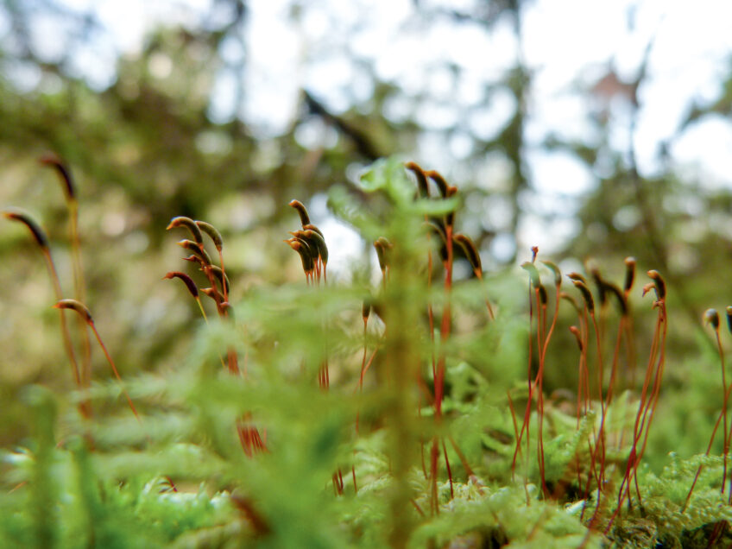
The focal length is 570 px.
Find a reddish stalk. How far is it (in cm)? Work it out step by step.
Position in the image: (645, 397)
Opposite edges: (606, 532), (658, 273)
Size in pixels = √((658 − 606)² + (532 − 273)²) = 264 px
True size ≈ 1.5 cm
Depth = focal length × true size ÷ size in pixels = 570 × 1.5 ÷ 264 = 3.2 cm
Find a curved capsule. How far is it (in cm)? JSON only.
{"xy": [61, 174], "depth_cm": 3.1}
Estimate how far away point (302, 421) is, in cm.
2.0
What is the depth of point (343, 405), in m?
0.019
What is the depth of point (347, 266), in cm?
2.3
